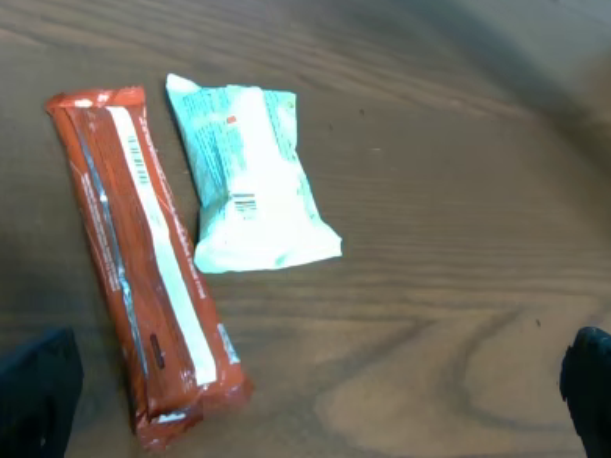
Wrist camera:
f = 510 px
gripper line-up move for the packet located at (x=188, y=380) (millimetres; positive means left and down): [53, 95]
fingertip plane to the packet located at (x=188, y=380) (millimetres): 80
